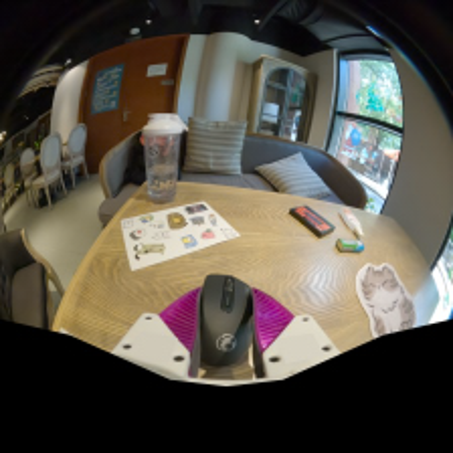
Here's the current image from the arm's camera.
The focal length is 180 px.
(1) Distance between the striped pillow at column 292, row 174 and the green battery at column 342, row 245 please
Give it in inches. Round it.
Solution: 38 inches.
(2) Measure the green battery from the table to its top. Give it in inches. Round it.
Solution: 1 inch.
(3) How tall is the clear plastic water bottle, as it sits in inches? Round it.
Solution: 9 inches.
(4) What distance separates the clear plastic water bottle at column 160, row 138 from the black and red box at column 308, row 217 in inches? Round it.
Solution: 16 inches.
